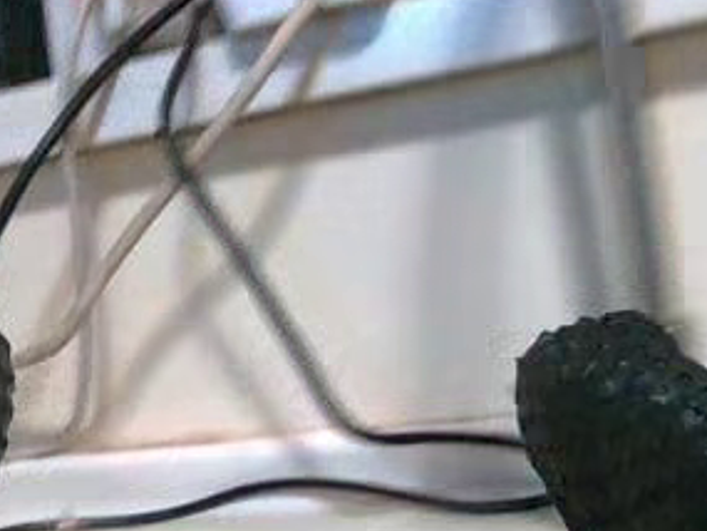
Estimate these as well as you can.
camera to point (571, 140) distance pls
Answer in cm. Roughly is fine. 46
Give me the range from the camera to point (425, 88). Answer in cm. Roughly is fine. 47
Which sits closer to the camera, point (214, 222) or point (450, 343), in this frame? point (214, 222)
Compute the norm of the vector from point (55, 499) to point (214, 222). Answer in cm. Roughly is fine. 22
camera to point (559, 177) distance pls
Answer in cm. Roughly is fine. 47
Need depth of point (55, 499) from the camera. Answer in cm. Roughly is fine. 53
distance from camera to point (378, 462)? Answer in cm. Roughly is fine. 50
